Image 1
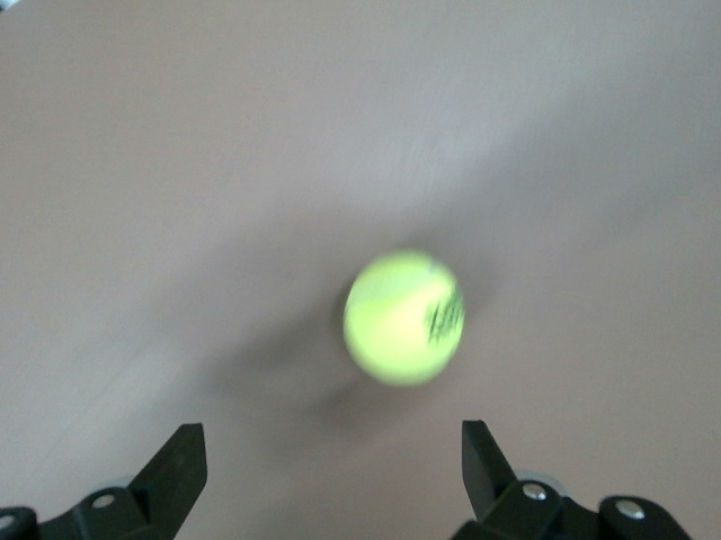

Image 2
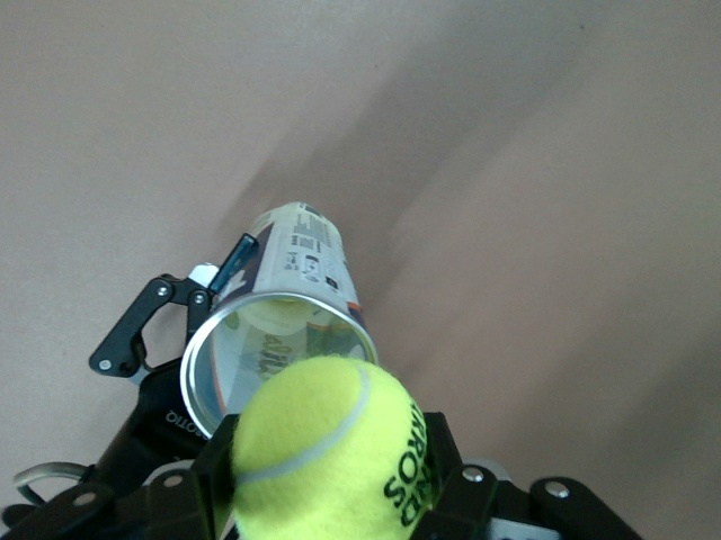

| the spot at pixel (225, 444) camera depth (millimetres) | 132 |
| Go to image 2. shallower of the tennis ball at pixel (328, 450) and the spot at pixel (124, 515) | spot at pixel (124, 515) |
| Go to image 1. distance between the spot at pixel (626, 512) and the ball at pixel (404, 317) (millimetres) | 146 |
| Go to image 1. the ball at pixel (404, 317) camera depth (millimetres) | 233 |
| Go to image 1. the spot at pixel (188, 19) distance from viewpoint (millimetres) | 268 |
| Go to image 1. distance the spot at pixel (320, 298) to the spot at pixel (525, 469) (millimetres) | 186 |
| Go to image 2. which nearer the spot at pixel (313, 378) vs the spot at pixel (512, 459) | spot at pixel (313, 378) |
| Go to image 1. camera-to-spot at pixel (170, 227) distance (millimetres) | 286 |
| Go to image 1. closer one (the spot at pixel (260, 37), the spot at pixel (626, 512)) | spot at pixel (626, 512) |
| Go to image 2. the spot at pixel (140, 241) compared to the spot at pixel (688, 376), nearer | spot at pixel (140, 241) |
